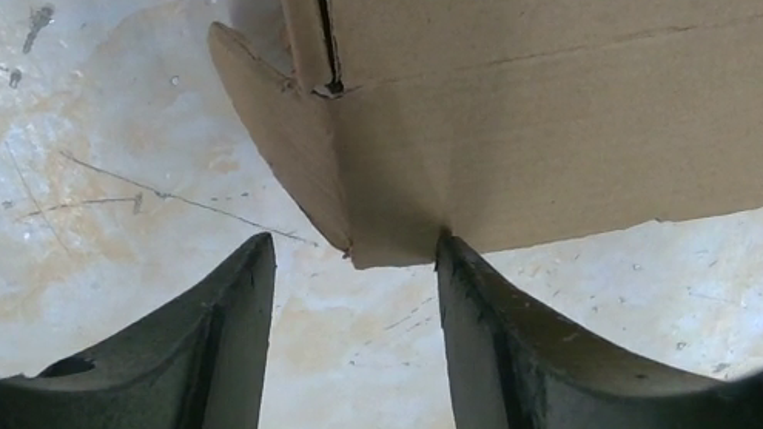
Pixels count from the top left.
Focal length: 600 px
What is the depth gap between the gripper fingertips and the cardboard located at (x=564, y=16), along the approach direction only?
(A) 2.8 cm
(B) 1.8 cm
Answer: (B)
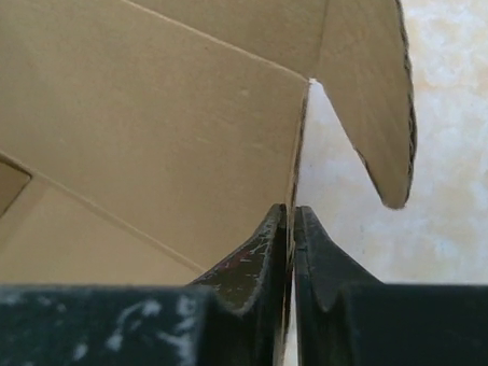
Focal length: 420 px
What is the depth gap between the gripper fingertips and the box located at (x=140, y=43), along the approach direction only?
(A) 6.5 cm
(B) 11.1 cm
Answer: (A)
